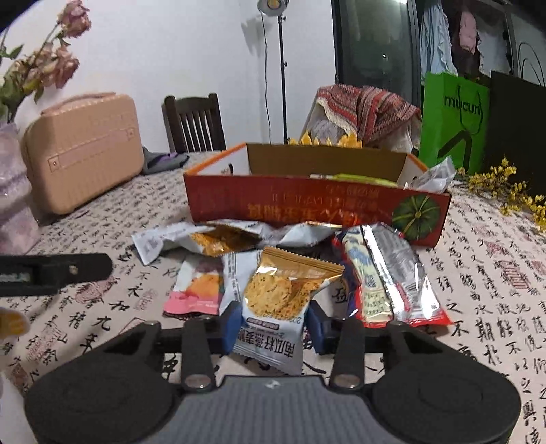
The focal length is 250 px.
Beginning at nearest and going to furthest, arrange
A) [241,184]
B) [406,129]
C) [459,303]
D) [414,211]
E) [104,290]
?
[459,303], [104,290], [414,211], [241,184], [406,129]

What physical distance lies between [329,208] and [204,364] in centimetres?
24.3

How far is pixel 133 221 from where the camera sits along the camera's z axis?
14.45 inches

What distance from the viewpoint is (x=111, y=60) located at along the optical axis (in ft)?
1.734

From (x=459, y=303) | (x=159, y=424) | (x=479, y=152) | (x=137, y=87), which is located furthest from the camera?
(x=137, y=87)

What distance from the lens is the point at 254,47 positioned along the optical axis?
147.3 cm

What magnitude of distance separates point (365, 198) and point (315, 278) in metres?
0.152

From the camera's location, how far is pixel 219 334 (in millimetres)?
89

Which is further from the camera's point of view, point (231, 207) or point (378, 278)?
point (231, 207)

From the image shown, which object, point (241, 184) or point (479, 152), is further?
point (479, 152)

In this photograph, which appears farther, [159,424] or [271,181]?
[271,181]

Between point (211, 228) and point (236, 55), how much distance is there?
1626 millimetres

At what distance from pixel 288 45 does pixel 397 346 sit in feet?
6.542

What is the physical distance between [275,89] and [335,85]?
2.088 feet

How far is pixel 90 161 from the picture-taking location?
444mm

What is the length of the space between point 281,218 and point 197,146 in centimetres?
94.5

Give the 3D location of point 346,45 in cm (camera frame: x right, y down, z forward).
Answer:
(56.9, -157.9, 146.5)

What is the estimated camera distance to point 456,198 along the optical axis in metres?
0.410

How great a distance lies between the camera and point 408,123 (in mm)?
1020

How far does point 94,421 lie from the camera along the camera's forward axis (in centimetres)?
3.3

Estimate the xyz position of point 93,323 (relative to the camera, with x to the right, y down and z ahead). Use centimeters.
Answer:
(-16.9, 7.2, 18.6)

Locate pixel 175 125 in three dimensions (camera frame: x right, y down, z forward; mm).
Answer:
(-394, -487, 880)

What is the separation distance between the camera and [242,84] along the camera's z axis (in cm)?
146.8
